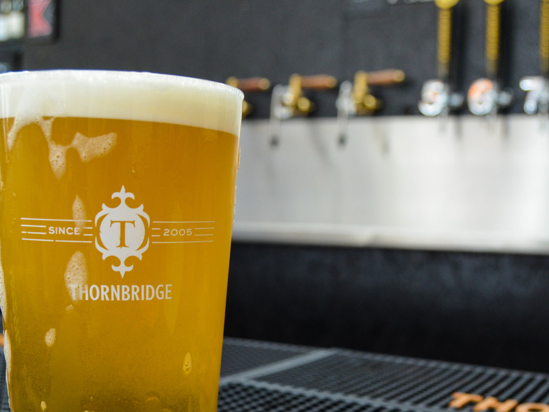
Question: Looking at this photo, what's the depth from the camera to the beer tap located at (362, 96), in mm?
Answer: 1591

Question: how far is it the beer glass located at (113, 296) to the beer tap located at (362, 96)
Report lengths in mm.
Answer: 1310

